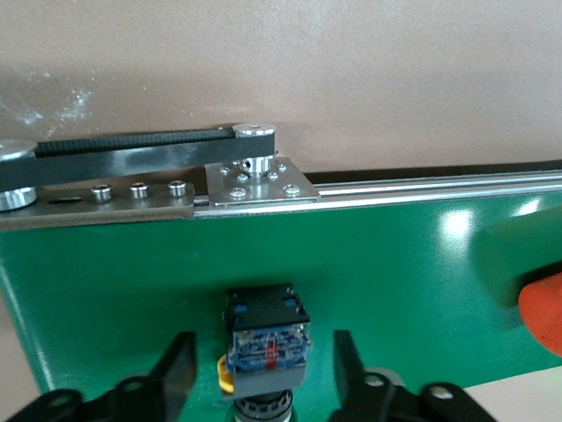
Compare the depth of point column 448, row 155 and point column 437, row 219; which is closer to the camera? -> point column 437, row 219
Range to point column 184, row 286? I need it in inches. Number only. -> 6.2
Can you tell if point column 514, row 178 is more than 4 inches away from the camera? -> yes
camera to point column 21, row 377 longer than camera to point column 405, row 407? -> yes
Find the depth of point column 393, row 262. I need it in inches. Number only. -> 7.2
